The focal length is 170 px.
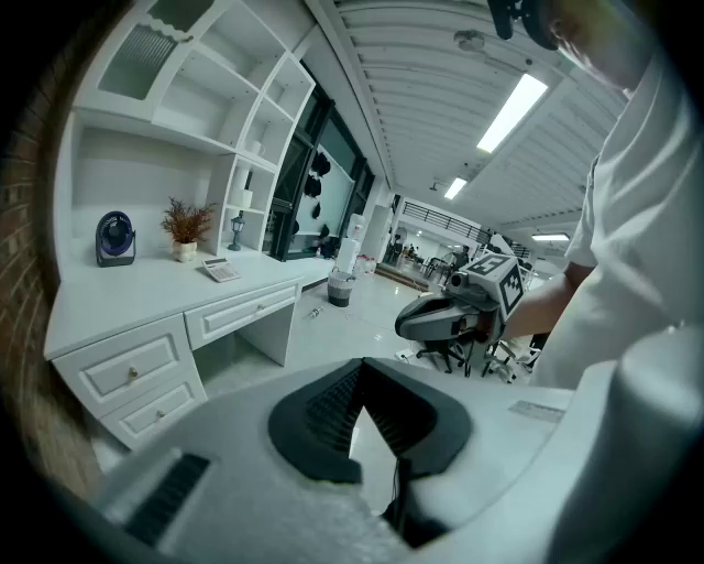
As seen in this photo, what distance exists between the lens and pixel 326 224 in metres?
2.886

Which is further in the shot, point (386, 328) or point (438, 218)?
point (438, 218)

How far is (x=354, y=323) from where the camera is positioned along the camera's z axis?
6.731ft

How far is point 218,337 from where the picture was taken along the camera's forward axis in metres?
0.469

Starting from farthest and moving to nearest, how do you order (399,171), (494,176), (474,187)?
(399,171), (474,187), (494,176)

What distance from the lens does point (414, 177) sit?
3553 millimetres

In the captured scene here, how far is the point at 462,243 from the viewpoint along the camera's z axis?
433.5cm

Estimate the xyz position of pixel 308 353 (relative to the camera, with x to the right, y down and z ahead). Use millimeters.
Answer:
(-403, 632, 1337)

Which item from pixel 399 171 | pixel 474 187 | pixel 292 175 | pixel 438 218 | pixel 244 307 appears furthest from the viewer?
pixel 438 218

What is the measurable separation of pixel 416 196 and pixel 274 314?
4.636 meters

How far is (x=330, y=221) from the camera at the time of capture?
2987 mm

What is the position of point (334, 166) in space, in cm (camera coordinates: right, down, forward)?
(-32.0, -180.0, 232.3)

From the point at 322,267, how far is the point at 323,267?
4.9cm

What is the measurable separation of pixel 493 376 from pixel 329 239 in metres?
3.529

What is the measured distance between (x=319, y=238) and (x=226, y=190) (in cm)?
236.1

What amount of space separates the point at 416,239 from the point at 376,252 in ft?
5.065

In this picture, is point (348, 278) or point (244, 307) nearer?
point (244, 307)

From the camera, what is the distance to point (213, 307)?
430 millimetres

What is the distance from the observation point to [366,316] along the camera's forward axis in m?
2.320

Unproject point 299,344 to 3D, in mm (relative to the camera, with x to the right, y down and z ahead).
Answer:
(-499, 579, 1398)

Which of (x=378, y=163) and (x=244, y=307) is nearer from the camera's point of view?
(x=244, y=307)

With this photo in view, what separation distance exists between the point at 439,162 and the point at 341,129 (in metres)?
1.856

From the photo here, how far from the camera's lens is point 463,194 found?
3204 mm
